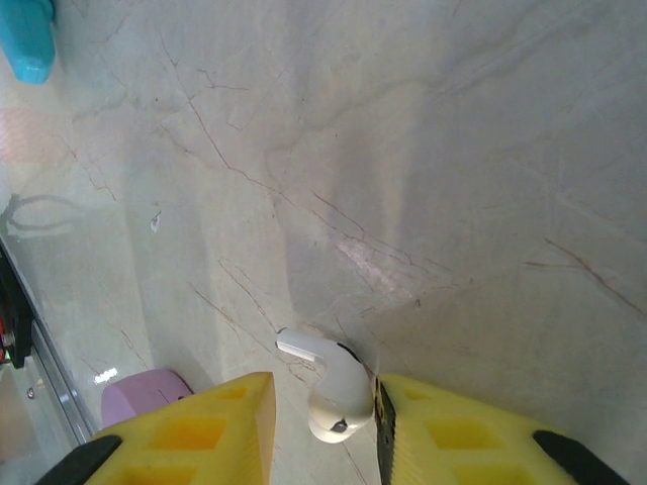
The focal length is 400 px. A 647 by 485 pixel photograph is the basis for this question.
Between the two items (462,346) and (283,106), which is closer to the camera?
(462,346)

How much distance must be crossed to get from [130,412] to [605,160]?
155 millimetres

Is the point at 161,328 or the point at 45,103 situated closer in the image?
the point at 161,328

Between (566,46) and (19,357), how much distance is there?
422mm

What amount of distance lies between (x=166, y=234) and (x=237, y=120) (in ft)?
0.200

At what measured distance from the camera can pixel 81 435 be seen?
0.888 ft

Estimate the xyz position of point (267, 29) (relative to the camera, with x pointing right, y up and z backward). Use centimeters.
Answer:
(-1.4, 5.7, -10.4)

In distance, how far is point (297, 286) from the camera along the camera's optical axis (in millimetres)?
109

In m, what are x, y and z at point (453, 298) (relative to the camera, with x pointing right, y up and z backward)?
(0.027, -0.011, -0.080)

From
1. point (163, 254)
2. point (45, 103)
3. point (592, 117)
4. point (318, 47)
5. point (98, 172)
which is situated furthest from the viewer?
point (45, 103)

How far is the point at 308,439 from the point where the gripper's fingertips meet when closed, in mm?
31

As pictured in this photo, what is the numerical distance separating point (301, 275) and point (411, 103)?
0.052m

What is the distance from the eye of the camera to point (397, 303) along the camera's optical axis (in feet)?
0.291

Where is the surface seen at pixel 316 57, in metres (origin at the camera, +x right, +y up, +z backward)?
(0.000, 0.045, -0.095)

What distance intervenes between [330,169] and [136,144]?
103 millimetres

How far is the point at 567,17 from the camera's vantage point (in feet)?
0.201

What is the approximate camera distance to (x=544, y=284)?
0.068 metres

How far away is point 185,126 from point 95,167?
0.085m

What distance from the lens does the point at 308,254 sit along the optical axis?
10.5 cm

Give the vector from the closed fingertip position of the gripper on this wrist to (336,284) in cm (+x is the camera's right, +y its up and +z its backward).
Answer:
(0.3, 2.5, -0.7)

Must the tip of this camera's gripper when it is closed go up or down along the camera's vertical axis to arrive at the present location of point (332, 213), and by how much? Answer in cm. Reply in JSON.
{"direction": "up", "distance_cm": 4.2}

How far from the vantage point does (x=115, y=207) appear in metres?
0.182

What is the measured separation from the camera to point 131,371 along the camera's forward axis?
7.71 inches

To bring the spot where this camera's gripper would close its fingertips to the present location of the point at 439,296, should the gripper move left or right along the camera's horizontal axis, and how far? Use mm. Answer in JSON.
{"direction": "right", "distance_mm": 23}

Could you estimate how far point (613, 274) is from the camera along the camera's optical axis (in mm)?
62

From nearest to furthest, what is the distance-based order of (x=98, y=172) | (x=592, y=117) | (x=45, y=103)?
(x=592, y=117)
(x=98, y=172)
(x=45, y=103)

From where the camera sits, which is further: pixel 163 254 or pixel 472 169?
pixel 163 254
